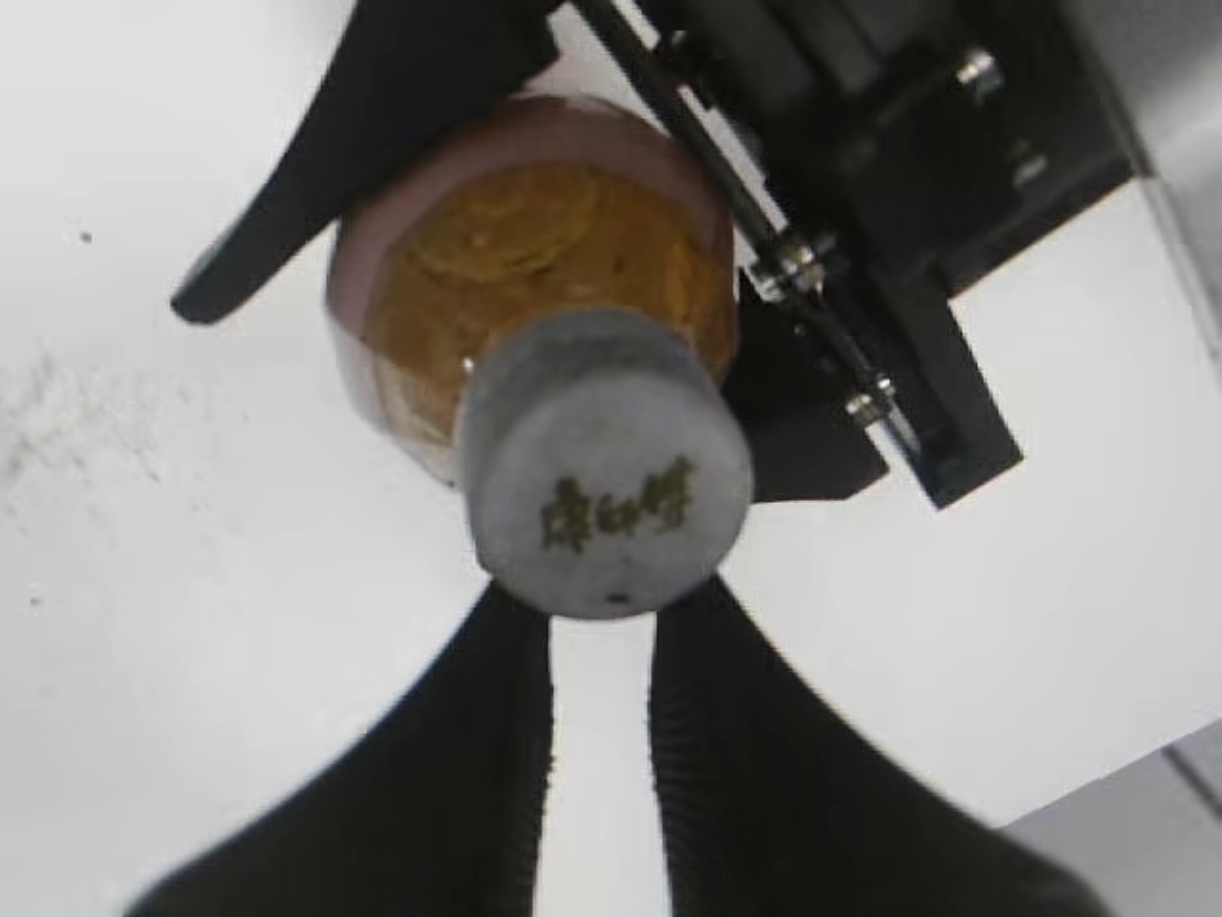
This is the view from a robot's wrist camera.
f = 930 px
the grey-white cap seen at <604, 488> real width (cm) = 2.7
